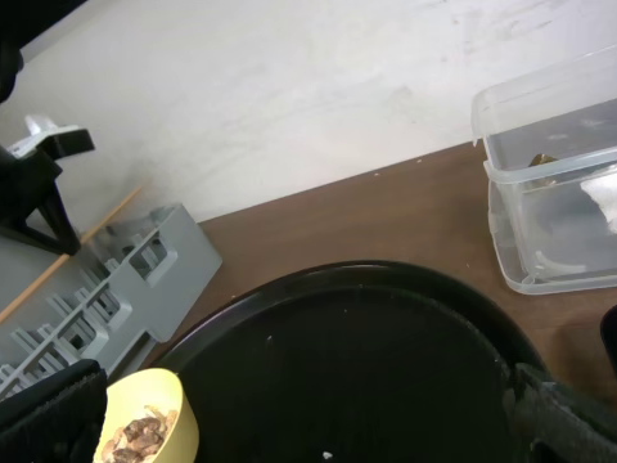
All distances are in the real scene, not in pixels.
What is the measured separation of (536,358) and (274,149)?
1.612 feet

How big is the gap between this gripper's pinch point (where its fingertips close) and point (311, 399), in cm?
24.1

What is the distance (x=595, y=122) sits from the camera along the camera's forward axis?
0.39 meters

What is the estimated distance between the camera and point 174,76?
2.051 feet

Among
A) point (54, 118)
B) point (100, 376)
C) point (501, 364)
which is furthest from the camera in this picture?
point (54, 118)

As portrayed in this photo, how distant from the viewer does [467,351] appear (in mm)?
292

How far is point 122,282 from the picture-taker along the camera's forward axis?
444 mm

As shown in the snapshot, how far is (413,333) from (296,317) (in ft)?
0.41

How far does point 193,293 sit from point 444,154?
1.259 feet

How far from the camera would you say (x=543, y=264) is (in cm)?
31.2

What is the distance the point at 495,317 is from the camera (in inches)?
11.53

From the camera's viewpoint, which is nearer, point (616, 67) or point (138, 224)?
point (616, 67)

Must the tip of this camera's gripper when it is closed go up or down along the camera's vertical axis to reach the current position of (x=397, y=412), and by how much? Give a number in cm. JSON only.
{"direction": "down", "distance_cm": 8.5}

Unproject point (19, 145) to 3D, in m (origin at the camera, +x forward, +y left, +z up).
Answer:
(0.392, 0.277, 0.082)

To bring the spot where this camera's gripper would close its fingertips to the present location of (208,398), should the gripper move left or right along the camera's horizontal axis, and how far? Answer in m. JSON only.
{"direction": "left", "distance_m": 0.086}

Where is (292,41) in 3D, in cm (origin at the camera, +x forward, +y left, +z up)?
(55.7, 2.2, 25.4)

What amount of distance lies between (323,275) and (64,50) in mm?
564

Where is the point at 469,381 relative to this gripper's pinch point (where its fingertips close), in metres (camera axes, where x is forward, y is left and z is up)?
(0.177, -0.106, -0.063)

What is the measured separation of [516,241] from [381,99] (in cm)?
32.7

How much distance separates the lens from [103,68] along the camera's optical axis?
64.7 cm

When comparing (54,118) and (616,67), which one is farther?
(54,118)

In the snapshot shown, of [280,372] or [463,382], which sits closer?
[463,382]

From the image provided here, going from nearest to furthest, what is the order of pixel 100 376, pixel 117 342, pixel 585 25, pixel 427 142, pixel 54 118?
pixel 100 376
pixel 117 342
pixel 585 25
pixel 427 142
pixel 54 118

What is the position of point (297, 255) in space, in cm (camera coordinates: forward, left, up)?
(52.1, 1.4, -3.0)

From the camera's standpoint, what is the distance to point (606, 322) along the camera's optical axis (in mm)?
218

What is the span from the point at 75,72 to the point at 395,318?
2.099 ft

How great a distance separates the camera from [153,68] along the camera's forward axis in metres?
0.63
